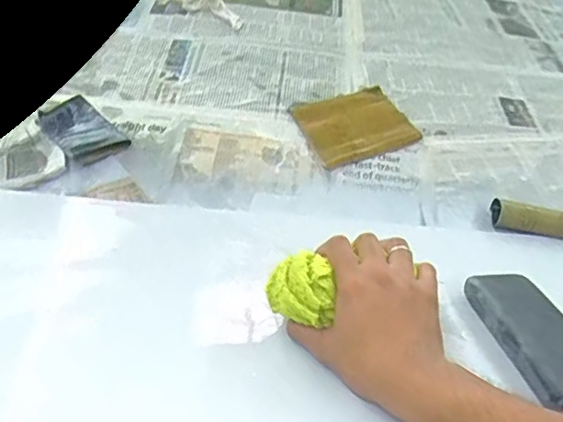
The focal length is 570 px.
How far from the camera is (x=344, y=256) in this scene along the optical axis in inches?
17.25

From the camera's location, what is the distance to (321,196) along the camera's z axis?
0.64 m

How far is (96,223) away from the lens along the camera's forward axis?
1.935ft

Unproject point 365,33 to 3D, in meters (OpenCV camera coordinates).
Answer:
(0.120, -0.254, 0.810)

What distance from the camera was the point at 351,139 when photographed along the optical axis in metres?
0.70

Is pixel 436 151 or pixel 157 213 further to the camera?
pixel 436 151

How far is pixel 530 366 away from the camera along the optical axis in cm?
43.3

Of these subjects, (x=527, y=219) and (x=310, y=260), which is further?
(x=527, y=219)

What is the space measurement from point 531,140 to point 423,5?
30.1 centimetres

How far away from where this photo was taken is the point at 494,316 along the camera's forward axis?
0.48 meters

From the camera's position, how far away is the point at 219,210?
604mm

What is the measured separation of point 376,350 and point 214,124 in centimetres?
38.8

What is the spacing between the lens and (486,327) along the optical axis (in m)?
0.49

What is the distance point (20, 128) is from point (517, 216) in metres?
0.57

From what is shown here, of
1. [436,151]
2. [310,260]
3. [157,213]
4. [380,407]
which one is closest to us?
[380,407]

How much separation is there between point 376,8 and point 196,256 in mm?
523

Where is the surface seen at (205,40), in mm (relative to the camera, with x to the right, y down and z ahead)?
(-105, -235, 783)

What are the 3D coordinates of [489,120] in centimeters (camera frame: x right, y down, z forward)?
(27.5, -11.9, 74.4)

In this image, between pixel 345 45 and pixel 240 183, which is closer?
pixel 240 183

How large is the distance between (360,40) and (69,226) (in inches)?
18.43

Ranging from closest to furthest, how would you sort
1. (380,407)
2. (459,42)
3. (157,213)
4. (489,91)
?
(380,407), (157,213), (489,91), (459,42)

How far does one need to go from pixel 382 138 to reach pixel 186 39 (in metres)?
0.31

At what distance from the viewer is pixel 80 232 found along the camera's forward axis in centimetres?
58.2
